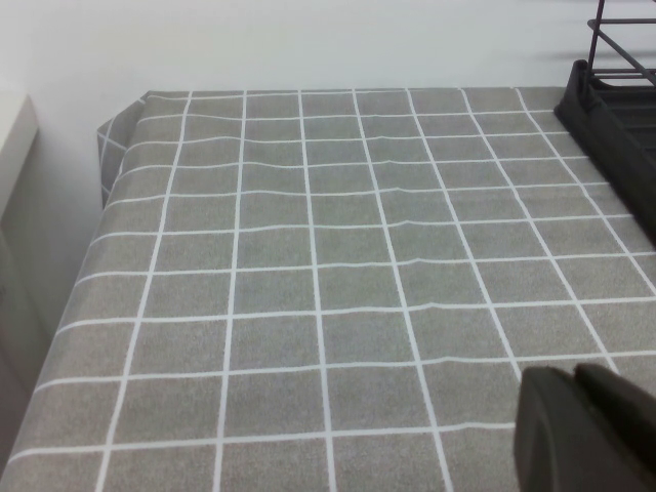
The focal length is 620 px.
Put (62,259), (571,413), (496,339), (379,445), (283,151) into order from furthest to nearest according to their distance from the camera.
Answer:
(62,259)
(283,151)
(496,339)
(379,445)
(571,413)

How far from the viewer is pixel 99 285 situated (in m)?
0.372

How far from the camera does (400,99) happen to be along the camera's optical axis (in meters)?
0.559

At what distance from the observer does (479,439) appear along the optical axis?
0.945 feet

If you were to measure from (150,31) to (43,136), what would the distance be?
15.4 cm

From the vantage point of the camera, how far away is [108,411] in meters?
0.302

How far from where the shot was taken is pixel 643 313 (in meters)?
0.351

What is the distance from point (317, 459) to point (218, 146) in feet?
0.958

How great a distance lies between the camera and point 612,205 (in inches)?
17.08

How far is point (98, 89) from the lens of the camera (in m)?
0.564

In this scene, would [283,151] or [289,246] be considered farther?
[283,151]

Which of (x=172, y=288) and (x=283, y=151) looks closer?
(x=172, y=288)

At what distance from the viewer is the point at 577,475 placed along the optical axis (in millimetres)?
75

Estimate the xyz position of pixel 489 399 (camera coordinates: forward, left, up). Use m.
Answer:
(0.305, -0.081, -0.071)

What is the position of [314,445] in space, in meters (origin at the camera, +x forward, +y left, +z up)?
(0.286, 0.005, -0.088)

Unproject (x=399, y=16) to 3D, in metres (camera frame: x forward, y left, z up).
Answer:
(0.532, -0.064, 0.203)

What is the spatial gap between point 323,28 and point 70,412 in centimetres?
37.8

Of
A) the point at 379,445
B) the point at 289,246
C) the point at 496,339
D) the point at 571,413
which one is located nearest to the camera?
the point at 571,413

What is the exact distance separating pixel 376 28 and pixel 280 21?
0.083 metres

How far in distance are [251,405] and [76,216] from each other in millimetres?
435

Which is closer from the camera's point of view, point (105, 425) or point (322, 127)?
point (105, 425)

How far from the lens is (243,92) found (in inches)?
22.38

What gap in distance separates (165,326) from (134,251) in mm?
73
